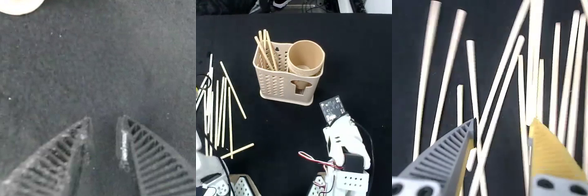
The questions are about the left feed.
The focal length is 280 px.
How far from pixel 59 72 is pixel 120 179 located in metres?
0.075

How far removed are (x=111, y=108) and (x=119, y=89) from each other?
0.55 inches

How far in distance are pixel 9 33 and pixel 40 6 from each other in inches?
1.03

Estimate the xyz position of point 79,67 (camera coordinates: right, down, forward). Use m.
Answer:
(-0.012, -0.019, 0.178)

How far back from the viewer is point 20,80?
0.542 feet

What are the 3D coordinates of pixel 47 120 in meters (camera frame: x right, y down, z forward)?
(-0.029, 0.013, 0.166)

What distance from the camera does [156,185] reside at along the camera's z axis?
0.300 ft

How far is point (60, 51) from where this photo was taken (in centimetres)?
17.6

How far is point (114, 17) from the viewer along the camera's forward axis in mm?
192

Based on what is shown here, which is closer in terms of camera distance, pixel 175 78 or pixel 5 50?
pixel 5 50

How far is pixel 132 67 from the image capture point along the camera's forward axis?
190mm

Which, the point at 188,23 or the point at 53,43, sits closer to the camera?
the point at 53,43

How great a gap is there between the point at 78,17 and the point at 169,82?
0.252 feet

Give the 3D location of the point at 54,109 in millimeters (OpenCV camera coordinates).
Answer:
(-25, 7, 168)

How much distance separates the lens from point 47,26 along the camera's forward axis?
17.6 cm

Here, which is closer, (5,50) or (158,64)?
(5,50)

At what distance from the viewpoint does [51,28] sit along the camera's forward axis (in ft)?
0.578

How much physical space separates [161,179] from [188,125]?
0.112 meters

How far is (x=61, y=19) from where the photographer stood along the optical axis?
0.179 meters

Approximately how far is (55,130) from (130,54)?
0.072 m

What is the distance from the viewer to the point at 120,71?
0.611 feet
